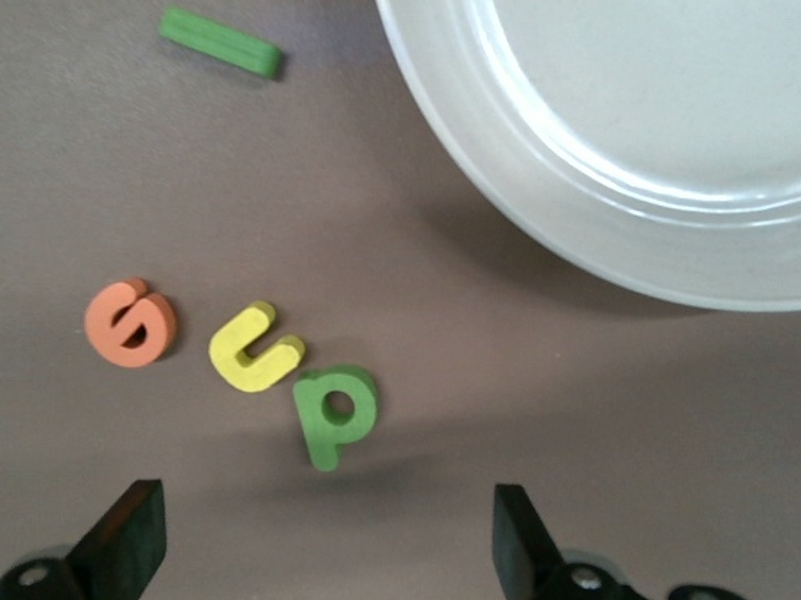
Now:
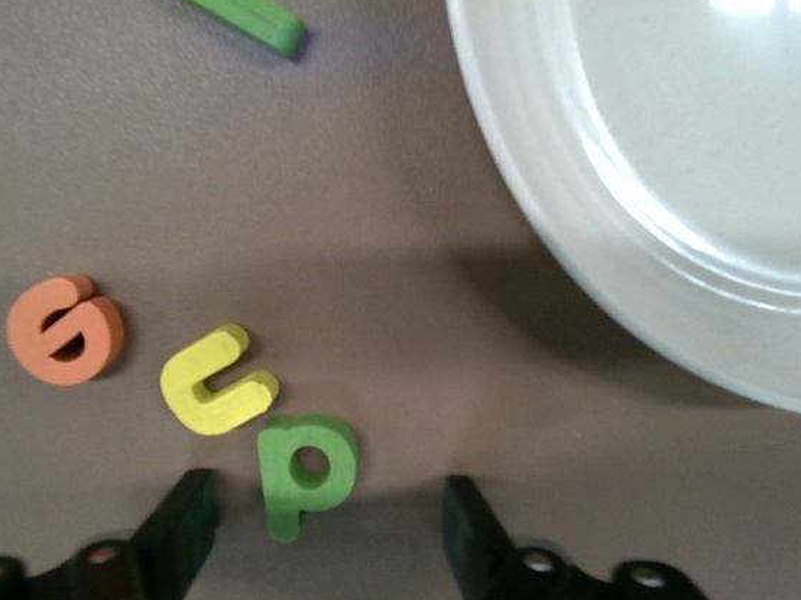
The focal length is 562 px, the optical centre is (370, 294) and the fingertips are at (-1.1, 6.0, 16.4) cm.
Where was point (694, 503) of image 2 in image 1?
[665, 401]
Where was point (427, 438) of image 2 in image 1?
[432, 373]
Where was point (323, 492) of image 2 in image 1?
[352, 427]
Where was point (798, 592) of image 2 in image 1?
[762, 463]
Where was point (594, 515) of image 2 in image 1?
[582, 420]
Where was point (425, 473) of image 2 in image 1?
[435, 401]
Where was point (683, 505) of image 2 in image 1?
[655, 403]
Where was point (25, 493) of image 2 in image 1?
[118, 458]
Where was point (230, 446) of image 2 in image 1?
[272, 398]
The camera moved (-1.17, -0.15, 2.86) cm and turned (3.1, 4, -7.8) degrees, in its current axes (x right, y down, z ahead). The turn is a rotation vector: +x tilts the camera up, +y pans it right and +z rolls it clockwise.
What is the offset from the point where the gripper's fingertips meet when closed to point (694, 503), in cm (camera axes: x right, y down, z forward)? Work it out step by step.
Match in image 1: (665, 401)
Lens distortion: small
Corrected for the turn = (665, 401) rotated by (-3.1, -4, 7.8) degrees = (602, 465)
Shift in x = 602 − 694 = -92 px
Pixels from centre = 602 − 370 = 232 px
Depth = (focal length × move right − pixels from centre × move ahead) / shift = (562 × (-1.17) − 232 × 2.86) / (-92) = (-657.54 − 663.52) / (-92) = -1321.06 / (-92) = 14.4 cm
Right of the camera ≈ 8.5 cm
Down from the camera ≈ 5.4 cm
Offset = (right, down, depth) − fingertips = (8.5, 5.4, 14.4) − (-1.1, 6.0, 16.4) = (9.6, -0.6, -2.0) cm
Would closing now pinch that exact spot? no
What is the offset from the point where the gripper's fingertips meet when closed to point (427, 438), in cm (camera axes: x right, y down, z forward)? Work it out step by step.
Match in image 1: (432, 373)
Lens distortion: small
Corrected for the turn = (432, 373) rotated by (-3.1, -4, 7.8) degrees = (380, 409)
Shift in x = 380 − 427 = -47 px
Pixels from centre = 380 − 370 = 10 px
Depth = (focal length × move right − pixels from centre × move ahead) / shift = (562 × (-1.17) − 10 × 2.86) / (-47) = (-657.54 − 28.6) / (-47) = -686.14 / (-47) = 14.6 cm
Right of the camera = (x − centre x) × depth / focal length = (427 − 370) × 14.6 / 562 = 1.5 cm
Down from the camera = (y − centre y) × depth / focal length = (438 − 294) × 14.6 / 562 = 3.7 cm
Offset = (right, down, depth) − fingertips = (1.5, 3.7, 14.6) − (-1.1, 6.0, 16.4) = (2.6, -2.3, -1.8) cm
Would closing now pinch that exact spot? no
